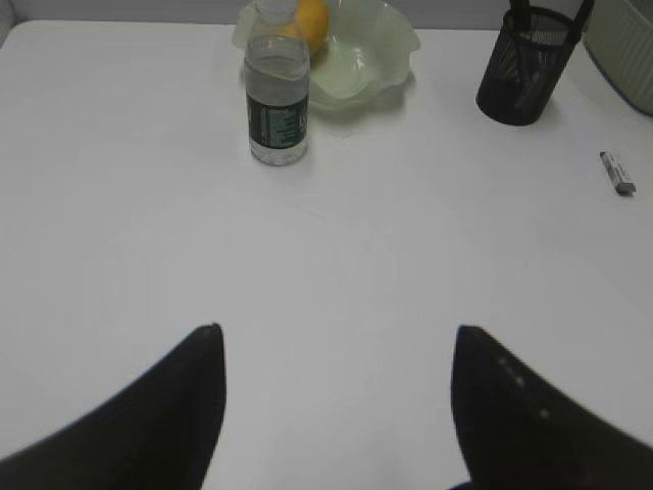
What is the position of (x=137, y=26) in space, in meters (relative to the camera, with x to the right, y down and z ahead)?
(-0.242, -0.258, 0.648)

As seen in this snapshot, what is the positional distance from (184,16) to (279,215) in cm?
35.0

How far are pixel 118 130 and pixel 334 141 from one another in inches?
8.82

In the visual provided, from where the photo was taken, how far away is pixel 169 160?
19.77 inches

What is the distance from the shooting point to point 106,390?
35.7cm

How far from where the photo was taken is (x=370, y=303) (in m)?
0.42

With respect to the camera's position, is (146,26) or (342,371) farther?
(146,26)

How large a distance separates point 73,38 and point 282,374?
1.648ft

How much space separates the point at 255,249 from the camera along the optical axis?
17.41 inches

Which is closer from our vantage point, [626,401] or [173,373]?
[173,373]

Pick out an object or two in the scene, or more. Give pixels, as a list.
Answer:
- water bottle [277, 97]

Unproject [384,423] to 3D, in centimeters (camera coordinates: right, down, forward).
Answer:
(4.1, 13.9, 35.8)

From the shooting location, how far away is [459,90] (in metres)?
0.61

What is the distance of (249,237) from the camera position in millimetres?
450

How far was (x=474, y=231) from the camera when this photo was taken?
1.561 ft

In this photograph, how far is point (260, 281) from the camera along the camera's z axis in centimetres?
42.3

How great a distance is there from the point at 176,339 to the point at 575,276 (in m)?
0.35

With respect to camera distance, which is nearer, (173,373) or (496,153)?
(173,373)
